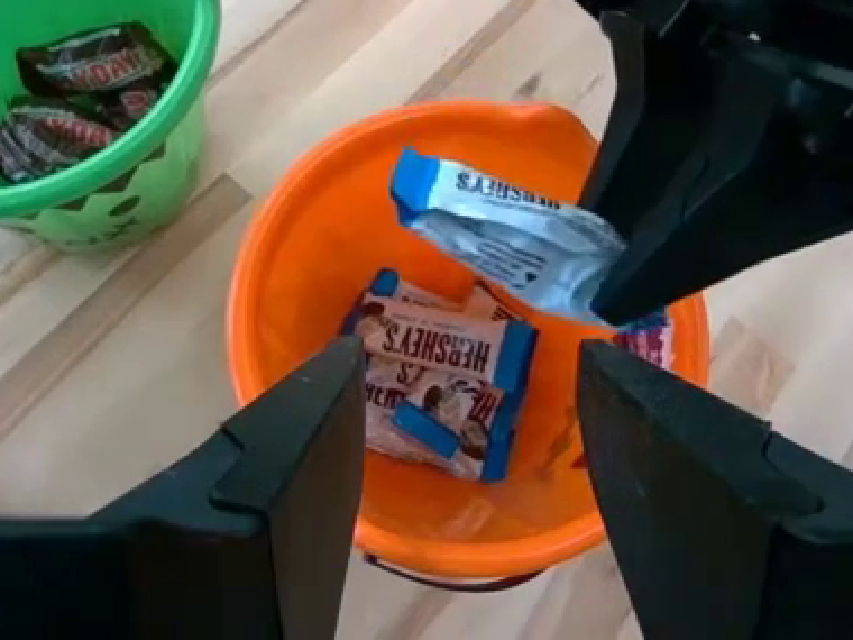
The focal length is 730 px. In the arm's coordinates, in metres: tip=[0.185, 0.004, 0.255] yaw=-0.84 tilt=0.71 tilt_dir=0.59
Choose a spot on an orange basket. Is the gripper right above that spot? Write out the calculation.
Orange basket: pixel (283, 322)
Spot straight below the gripper: (366, 470)
Gap right in the image ≈ -0.039 m
Gap up in the image ≈ 0.049 m
Image right, in the arm's axes = (cos(yaw), sin(yaw)) = (cos(-0.84), sin(-0.84)) = (0.667, -0.745)
Image up, in the arm's axes = (-sin(yaw), cos(yaw)) = (0.745, 0.667)
Move = gap right × image right + gap up × image up = -0.039 × (0.667, -0.745) + 0.049 × (0.745, 0.667) = (0.010, 0.062) m
Target = tip + move = (0.185, 0.004) + (0.010, 0.062) = (0.195, 0.066) m
Distance to move = √(0.010² + 0.062²) = 0.063 m
Lined up (within 0.02 m)? 0.063 ≥ 0.02, so no
